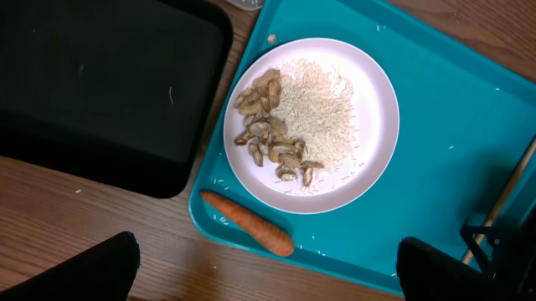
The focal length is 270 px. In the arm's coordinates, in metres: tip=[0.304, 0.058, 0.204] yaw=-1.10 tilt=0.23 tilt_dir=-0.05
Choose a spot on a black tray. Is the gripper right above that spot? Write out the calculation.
Black tray: pixel (97, 54)
Where the gripper would land: (245, 135)
Error right in the picture ≈ -0.142 m
Error up in the picture ≈ 0.080 m
Picture right, in the arm's axes = (cos(yaw), sin(yaw)) = (cos(-1.10), sin(-1.10)) = (0.454, -0.891)
Picture up, in the arm's axes = (-sin(yaw), cos(yaw)) = (0.891, 0.454)
Move = error right * picture right + error up * picture up = -0.142 * (0.454, -0.891) + 0.080 * (0.891, 0.454) = (0.007, 0.163) m
New position = tip + move = (0.304, 0.058) + (0.007, 0.163) = (0.311, 0.221) m
Length of the move = sqrt(0.007^2 + 0.163^2) = 0.163 m
Lined up (within 0.02 m)? 0.163 >= 0.02, so no
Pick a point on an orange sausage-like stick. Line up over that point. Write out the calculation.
Orange sausage-like stick: pixel (270, 237)
Where the gripper would land: (245, 135)
Error right in the picture ≈ 0.026 m
Error up in the picture ≈ -0.114 m
Picture right, in the arm's axes = (cos(yaw), sin(yaw)) = (cos(-1.10), sin(-1.10)) = (0.454, -0.891)
Picture up, in the arm's axes = (-sin(yaw), cos(yaw)) = (0.891, 0.454)
Move = error right * picture right + error up * picture up = 0.026 * (0.454, -0.891) + (-0.114) * (0.891, 0.454) = (-0.090, -0.075) m
New position = tip + move = (0.304, 0.058) + (-0.090, -0.075) = (0.214, -0.017) m
Length of the move = sqrt((-0.090)^2 + (-0.075)^2) = 0.117 m
Lined up before moving (within 0.02 m)? 0.117 >= 0.02, so no
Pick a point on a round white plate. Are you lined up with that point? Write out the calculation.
Round white plate: pixel (337, 187)
Where the gripper would land: (245, 135)
Error right in the picture ≈ 0.107 m
Error up in the picture ≈ -0.065 m
Picture right, in the arm's axes = (cos(yaw), sin(yaw)) = (cos(-1.10), sin(-1.10)) = (0.454, -0.891)
Picture up, in the arm's axes = (-sin(yaw), cos(yaw)) = (0.891, 0.454)
Move = error right * picture right + error up * picture up = 0.107 * (0.454, -0.891) + (-0.065) * (0.891, 0.454) = (-0.009, -0.125) m
New position = tip + move = (0.304, 0.058) + (-0.009, -0.125) = (0.295, -0.067) m
Length of the move = sqrt((-0.009)^2 + (-0.125)^2) = 0.125 m
Lined up (within 0.02 m)? 0.125 >= 0.02, so no
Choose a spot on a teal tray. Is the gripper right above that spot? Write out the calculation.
Teal tray: pixel (467, 101)
Where the gripper would land: (245, 135)
Error right in the picture ≈ 0.258 m
Error up in the picture ≈ 0.037 m
Picture right, in the arm's axes = (cos(yaw), sin(yaw)) = (cos(-1.10), sin(-1.10)) = (0.454, -0.891)
Picture up, in the arm's axes = (-sin(yaw), cos(yaw)) = (0.891, 0.454)
Move = error right * picture right + error up * picture up = 0.258 * (0.454, -0.891) + 0.037 * (0.891, 0.454) = (0.150, -0.213) m
New position = tip + move = (0.304, 0.058) + (0.150, -0.213) = (0.454, -0.155) m
Length of the move = sqrt(0.150^2 + (-0.213)^2) = 0.261 m
Lined up (within 0.02 m)? 0.261 >= 0.02, so no
